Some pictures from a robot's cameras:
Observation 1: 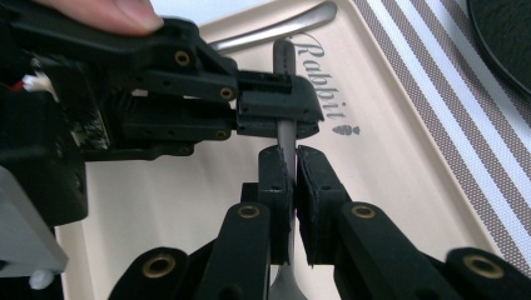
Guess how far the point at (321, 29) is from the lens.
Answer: About 229 mm
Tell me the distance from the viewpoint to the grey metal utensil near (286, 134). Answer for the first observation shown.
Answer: About 118 mm
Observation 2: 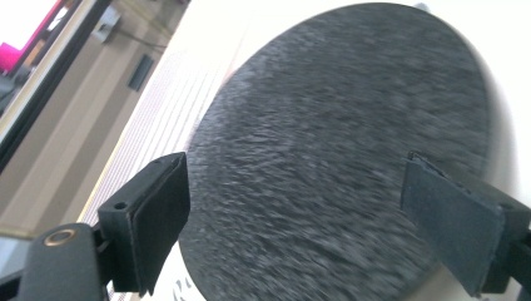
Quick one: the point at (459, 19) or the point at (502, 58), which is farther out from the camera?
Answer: The point at (459, 19)
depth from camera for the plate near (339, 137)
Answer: About 167 mm
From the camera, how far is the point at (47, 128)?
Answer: About 1186 mm
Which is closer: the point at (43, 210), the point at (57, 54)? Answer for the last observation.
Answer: The point at (57, 54)
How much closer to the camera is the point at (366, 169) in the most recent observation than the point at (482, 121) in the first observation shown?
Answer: 55 mm
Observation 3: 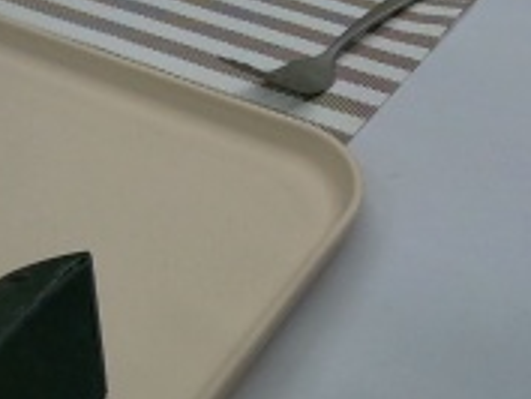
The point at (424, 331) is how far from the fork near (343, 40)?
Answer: About 155 mm
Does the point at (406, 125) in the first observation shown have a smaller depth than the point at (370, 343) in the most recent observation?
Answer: Nope
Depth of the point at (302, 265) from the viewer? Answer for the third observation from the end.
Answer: About 183 mm
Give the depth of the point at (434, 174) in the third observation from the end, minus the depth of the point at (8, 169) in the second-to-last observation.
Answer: -902 mm
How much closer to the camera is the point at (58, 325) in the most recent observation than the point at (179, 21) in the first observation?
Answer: 22 mm
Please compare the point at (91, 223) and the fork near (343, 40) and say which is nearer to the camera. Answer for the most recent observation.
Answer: The point at (91, 223)
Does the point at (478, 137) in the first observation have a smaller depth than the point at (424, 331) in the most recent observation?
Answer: Nope
